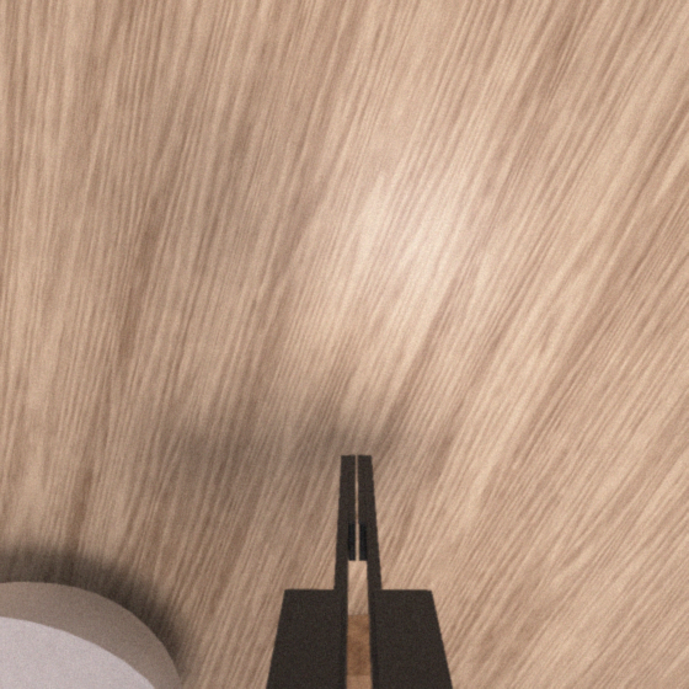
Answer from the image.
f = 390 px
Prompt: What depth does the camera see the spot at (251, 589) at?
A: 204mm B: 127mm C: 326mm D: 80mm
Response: A

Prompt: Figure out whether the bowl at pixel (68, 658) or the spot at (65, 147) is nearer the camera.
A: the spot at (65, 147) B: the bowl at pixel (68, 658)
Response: A

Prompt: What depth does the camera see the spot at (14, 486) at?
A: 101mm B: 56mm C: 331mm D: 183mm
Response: D

